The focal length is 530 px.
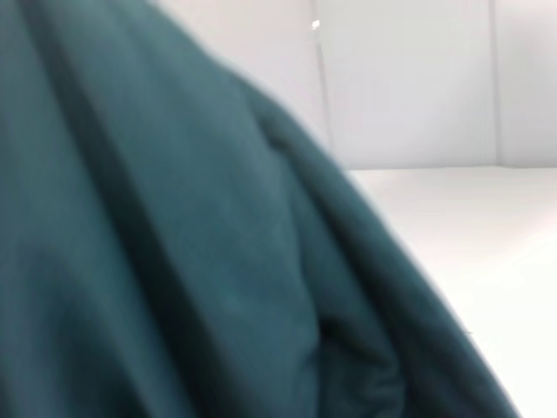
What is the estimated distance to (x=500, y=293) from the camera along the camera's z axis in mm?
487

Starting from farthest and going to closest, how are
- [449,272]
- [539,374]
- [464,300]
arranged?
[449,272] → [464,300] → [539,374]

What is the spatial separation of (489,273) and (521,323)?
4.43 inches

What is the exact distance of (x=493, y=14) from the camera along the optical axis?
3.037 feet

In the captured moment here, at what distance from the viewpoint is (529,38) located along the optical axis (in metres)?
0.894

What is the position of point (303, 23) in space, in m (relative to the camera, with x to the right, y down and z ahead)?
(0.043, -0.407, 1.145)

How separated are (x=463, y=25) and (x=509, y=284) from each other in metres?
0.625

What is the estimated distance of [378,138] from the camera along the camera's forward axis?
3.780ft

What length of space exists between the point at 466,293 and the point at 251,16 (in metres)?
0.756

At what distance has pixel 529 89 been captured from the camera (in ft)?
2.999

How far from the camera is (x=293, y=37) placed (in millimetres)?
1131

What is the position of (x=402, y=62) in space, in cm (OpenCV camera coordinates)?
(24.0, -30.1, 106.8)

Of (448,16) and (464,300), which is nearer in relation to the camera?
(464,300)

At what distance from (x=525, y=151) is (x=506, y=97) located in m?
0.103

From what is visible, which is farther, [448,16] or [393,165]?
[393,165]

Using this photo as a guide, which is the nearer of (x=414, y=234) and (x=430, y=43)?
(x=414, y=234)

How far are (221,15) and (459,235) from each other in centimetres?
62.1

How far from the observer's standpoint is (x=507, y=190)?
2.687 feet

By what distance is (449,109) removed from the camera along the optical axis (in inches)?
40.27

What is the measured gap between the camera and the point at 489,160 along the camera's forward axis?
0.994 meters

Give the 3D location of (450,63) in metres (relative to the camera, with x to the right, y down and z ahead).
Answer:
(0.314, -0.279, 1.001)

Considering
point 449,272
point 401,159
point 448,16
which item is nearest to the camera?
point 449,272

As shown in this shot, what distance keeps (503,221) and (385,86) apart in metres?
0.511
